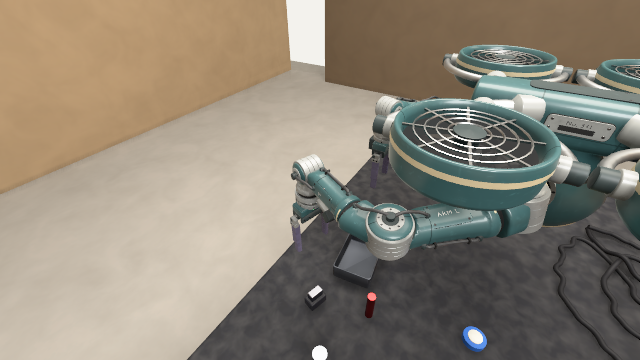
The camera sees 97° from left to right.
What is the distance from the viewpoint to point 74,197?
248.0 centimetres

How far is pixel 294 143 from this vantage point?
3.17 m

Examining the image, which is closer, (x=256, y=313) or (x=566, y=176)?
(x=566, y=176)

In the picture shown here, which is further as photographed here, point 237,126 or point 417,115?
point 237,126

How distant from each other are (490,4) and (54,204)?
4680 millimetres

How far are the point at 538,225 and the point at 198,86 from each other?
4.11 meters

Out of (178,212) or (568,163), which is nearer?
(568,163)

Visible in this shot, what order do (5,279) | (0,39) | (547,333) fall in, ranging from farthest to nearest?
(0,39), (5,279), (547,333)

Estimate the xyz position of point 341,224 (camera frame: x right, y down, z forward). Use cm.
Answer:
(3.9, 8.1, 51.7)

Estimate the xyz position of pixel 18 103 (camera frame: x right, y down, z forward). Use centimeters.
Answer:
(-258.0, -65.5, 243.7)

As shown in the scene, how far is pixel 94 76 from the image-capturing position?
2.83 meters

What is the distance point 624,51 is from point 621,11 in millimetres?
372

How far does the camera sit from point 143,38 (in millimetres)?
3082

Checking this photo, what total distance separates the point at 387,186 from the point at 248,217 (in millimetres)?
1294

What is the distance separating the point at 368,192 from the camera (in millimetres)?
1323

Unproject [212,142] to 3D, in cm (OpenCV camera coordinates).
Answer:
(-121.1, -42.3, 320.9)

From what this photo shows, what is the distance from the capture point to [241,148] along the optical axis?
3.10 meters

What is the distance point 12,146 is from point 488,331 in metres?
3.66

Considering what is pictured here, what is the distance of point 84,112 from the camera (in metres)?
2.85

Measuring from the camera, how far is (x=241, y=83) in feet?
14.54

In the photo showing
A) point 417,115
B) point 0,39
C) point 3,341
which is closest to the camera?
point 417,115

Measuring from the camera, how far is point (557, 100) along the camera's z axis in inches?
20.85

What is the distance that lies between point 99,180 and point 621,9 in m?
5.10
